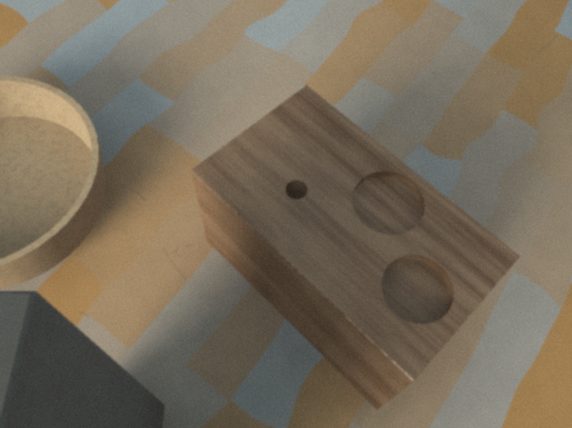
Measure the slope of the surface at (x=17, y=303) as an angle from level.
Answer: About 0 degrees
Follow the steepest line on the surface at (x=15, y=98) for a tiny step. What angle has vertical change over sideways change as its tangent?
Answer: About 82 degrees
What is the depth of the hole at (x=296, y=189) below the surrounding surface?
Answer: About 1 centimeter
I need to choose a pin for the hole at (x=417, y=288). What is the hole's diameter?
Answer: About 3 centimeters
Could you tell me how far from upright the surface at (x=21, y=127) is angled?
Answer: About 90 degrees
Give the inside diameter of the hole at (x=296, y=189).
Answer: About 1 centimeter
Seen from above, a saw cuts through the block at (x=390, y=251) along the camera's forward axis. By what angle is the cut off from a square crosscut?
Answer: About 46 degrees
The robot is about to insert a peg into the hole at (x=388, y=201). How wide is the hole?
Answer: About 3 centimeters
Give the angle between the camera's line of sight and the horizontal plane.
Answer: About 62 degrees
